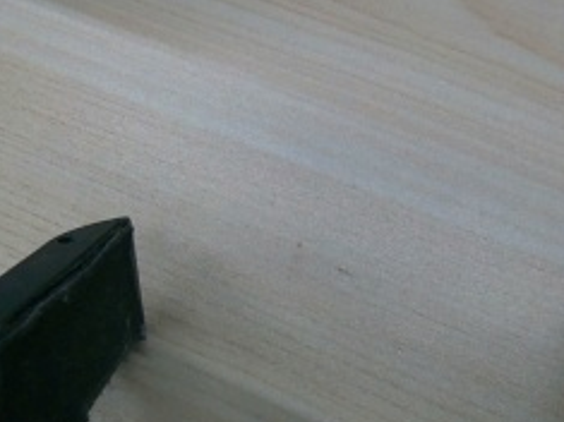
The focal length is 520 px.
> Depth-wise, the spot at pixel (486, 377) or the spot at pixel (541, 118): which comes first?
The spot at pixel (486, 377)
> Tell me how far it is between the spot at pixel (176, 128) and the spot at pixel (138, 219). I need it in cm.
2.4 centimeters
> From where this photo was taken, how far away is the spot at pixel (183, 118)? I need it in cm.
12.6 centimeters
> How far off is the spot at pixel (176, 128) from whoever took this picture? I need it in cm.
12.5 centimeters
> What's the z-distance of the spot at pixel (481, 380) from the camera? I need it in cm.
9.4 centimeters
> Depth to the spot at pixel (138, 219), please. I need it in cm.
11.6 centimeters
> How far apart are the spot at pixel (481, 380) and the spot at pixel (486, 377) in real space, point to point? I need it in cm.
0.1 centimeters
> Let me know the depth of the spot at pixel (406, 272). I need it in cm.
10.4 centimeters
